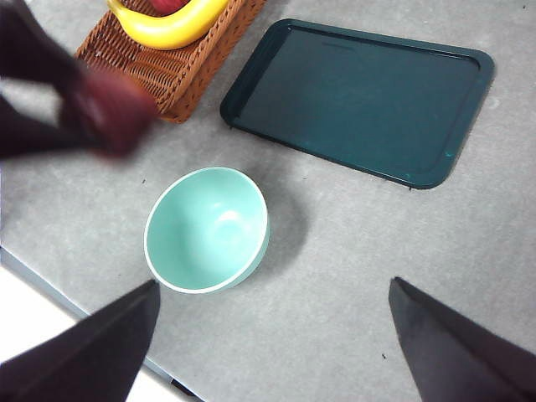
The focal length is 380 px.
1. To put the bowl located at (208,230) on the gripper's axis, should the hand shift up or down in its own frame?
down
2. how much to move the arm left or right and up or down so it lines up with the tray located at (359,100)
9.1 cm right, then 2.4 cm up
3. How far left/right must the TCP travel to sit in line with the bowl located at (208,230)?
6.9 cm left
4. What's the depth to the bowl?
39.2 cm
